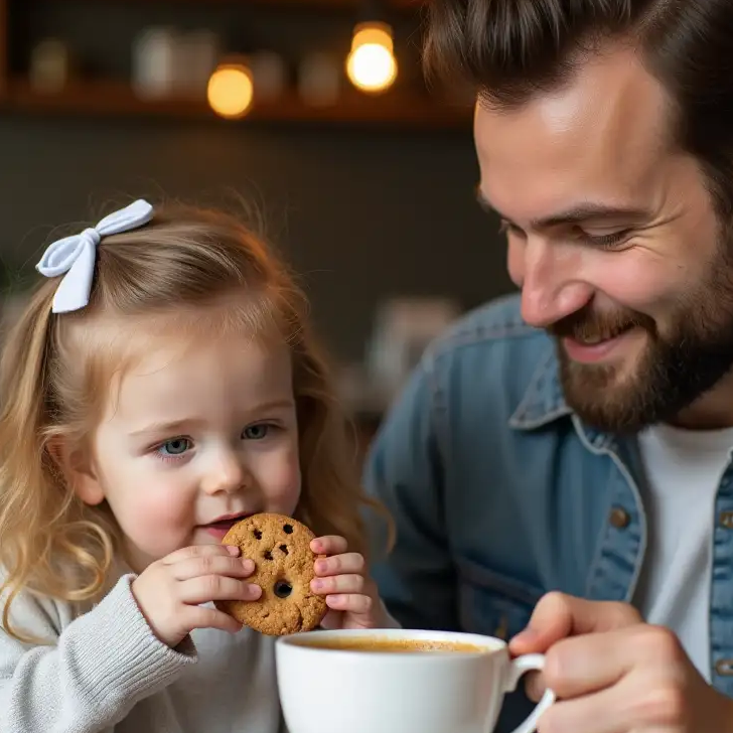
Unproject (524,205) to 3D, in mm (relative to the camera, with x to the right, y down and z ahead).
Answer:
(160, -163, 1475)

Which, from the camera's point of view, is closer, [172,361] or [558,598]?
[558,598]

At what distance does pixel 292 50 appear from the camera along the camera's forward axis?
14.2 ft

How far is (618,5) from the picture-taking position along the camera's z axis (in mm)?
1489

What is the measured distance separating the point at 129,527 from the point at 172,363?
16 centimetres

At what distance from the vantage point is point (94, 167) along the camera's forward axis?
13.9ft

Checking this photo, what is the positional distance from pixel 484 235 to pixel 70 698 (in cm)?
338

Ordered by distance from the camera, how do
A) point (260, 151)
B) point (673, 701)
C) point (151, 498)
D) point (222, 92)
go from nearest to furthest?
point (673, 701) → point (151, 498) → point (222, 92) → point (260, 151)

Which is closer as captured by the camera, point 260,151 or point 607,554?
point 607,554

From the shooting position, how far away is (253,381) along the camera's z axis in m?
1.39

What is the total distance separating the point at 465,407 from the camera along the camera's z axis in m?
1.84

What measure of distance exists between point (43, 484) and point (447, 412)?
0.58 metres

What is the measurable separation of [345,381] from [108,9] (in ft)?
4.26

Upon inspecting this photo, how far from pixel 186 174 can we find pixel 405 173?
660mm

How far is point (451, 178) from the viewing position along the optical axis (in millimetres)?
4433

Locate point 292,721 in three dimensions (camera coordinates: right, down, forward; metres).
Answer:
(-0.05, 0.24, 0.96)

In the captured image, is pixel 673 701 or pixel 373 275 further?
pixel 373 275

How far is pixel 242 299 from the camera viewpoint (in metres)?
1.46

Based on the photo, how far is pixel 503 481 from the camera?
177 centimetres

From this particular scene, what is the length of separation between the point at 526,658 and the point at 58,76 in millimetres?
3380

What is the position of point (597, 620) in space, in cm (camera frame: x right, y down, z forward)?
(17, 18, 104)

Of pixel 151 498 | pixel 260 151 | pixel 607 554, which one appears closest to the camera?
pixel 151 498

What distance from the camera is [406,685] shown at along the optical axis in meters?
0.89
